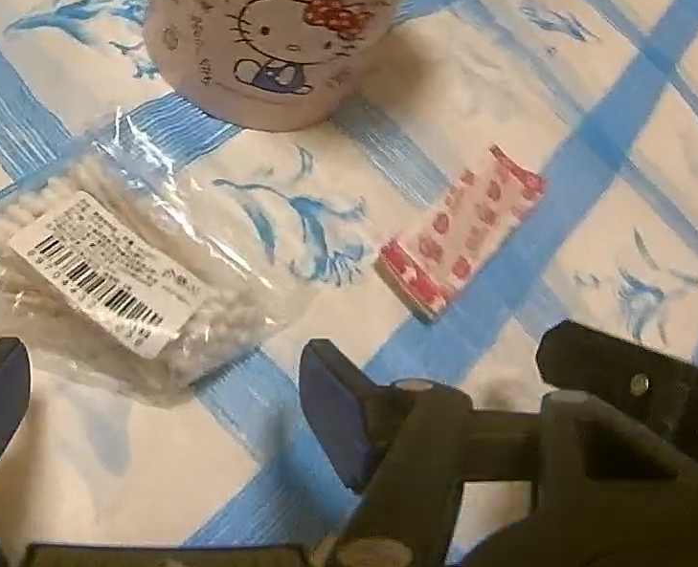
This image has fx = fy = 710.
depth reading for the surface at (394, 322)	24.4 cm
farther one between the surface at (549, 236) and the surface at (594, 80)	the surface at (594, 80)
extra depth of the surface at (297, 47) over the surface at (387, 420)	10.9 cm
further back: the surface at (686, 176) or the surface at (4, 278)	the surface at (686, 176)
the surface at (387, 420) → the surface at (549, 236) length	20.3 cm
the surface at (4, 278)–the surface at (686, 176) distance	33.6 cm
